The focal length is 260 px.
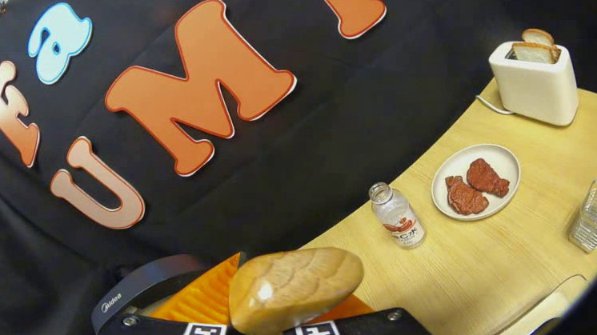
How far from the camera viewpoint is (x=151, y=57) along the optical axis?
1.381ft

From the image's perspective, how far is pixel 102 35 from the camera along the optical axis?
0.37 metres

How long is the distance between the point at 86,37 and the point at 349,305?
0.70 metres

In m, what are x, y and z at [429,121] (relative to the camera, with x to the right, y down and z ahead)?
(0.371, -0.133, 0.634)

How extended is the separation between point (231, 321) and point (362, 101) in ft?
1.92

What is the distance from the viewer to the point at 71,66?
1.241 ft

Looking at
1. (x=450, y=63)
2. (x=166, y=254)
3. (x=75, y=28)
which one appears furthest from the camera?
(x=166, y=254)

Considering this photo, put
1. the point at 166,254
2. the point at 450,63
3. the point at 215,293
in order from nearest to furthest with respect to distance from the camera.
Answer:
the point at 215,293
the point at 450,63
the point at 166,254

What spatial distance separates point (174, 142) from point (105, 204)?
1.107ft

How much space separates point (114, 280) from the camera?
0.67m

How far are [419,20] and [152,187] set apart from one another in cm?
84.8

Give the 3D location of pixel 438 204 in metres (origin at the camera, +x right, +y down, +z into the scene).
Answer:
(0.303, 0.096, 0.486)

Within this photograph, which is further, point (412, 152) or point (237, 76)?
point (412, 152)

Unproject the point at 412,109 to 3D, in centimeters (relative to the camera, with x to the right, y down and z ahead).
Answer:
(30.6, -16.3, 60.8)

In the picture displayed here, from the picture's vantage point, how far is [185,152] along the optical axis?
1.743 ft

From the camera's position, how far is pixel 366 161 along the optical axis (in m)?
0.65

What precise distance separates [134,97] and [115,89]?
57 millimetres

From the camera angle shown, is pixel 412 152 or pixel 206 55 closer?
pixel 206 55

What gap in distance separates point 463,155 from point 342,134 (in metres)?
0.31

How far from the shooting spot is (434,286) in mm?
371

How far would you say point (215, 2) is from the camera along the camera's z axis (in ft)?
1.31

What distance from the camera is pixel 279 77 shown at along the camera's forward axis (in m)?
0.51

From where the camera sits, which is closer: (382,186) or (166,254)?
(382,186)
